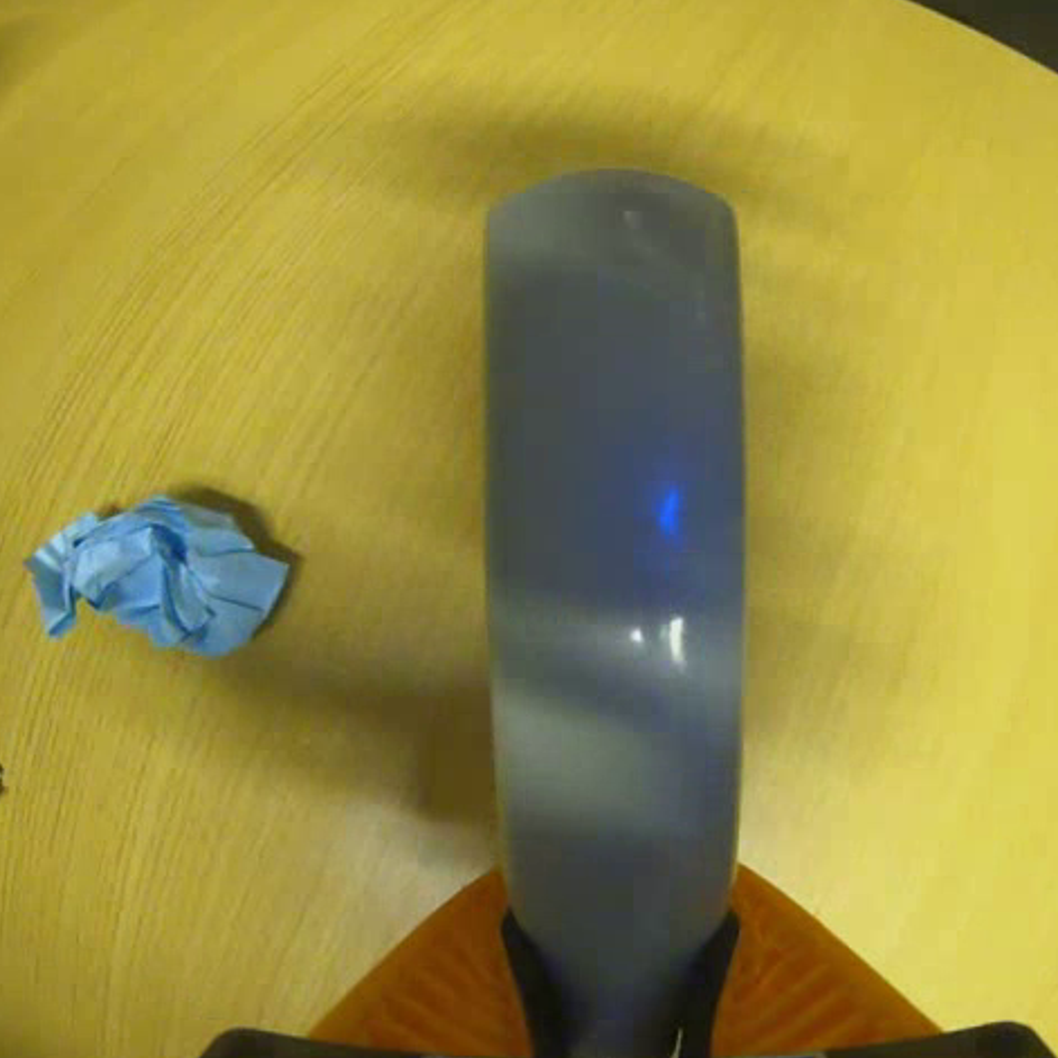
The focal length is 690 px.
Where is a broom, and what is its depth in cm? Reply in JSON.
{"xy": [609, 549], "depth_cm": 8.8}
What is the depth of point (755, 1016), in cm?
8.1
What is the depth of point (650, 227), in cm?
8.1
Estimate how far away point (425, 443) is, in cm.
16.6
